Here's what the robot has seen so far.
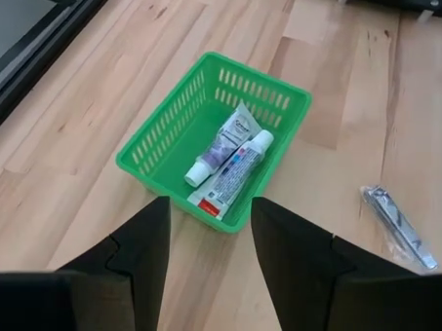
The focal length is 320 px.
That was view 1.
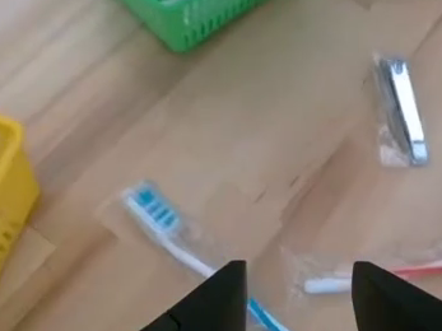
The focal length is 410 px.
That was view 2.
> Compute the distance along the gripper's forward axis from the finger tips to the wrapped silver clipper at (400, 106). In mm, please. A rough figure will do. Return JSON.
{"estimate_mm": 188}
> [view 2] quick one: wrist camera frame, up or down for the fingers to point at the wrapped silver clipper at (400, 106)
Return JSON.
{"estimate": "up"}
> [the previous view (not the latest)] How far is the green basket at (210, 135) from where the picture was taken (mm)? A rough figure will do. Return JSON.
{"estimate_mm": 328}
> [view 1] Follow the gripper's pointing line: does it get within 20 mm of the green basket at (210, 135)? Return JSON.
{"estimate": false}
